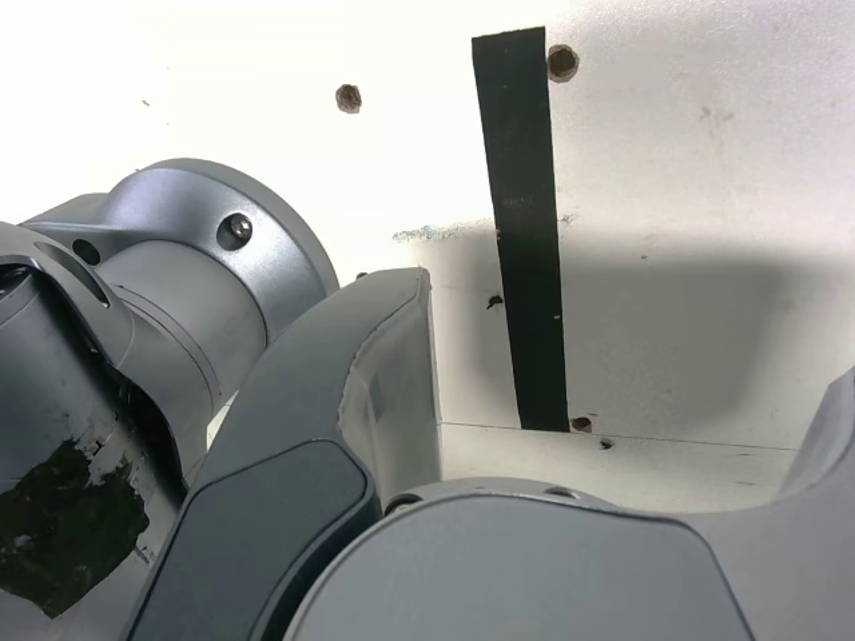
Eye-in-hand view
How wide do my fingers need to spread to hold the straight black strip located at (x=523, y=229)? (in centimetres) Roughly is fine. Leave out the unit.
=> 2
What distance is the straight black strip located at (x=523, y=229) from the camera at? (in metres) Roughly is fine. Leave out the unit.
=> 0.17
